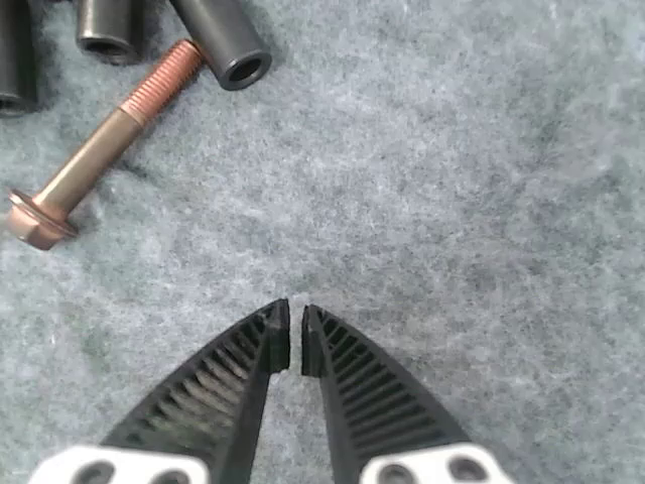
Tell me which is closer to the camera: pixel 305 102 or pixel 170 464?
pixel 170 464

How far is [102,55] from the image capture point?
0.135 m

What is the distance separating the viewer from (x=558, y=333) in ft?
0.444

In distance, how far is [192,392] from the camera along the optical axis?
9.1 cm

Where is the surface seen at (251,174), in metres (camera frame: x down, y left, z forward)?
(-0.021, 0.025, 0.139)

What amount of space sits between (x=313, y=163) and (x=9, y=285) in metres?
0.096

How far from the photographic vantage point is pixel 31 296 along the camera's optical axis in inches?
5.22

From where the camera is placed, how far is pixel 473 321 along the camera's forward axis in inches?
5.32

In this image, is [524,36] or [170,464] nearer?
[170,464]

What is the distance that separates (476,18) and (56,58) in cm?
13.3

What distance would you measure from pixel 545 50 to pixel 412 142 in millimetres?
52

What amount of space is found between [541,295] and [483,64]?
75mm

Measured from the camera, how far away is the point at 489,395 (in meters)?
0.133

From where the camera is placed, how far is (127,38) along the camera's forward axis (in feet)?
0.423

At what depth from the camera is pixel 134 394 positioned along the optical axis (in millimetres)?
131

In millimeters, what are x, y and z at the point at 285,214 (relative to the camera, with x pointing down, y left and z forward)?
(-9, 14, 138)

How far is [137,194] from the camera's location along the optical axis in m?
0.137

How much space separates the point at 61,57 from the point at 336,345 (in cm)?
12.3

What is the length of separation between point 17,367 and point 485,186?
5.83 inches

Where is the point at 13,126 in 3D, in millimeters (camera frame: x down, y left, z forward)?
(-35, 98, 139)
